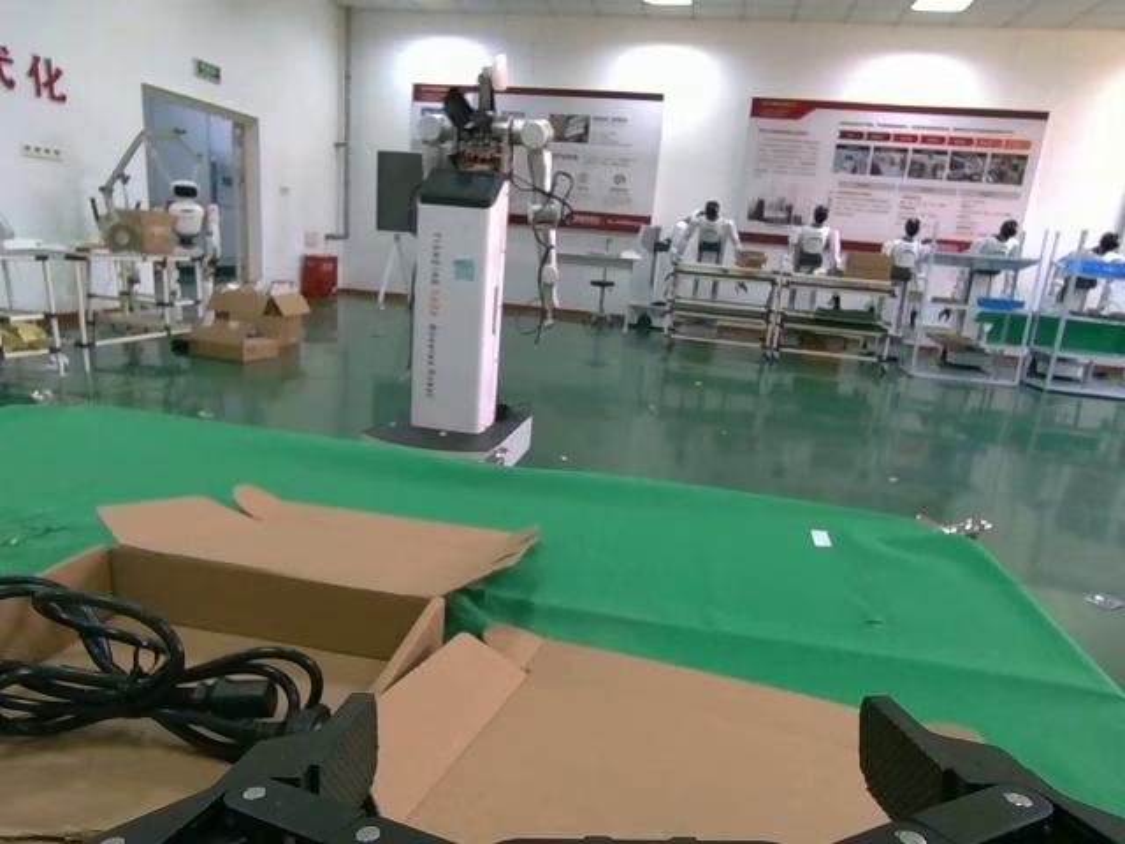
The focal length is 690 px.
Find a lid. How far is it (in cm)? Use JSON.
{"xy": [357, 549], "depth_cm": 57.8}
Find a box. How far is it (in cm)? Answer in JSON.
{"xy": [865, 264], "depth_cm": 589.2}
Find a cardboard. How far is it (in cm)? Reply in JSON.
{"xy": [514, 737], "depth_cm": 37.7}
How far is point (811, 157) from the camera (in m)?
6.13
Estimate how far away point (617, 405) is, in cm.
428.6
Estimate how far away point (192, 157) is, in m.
5.63
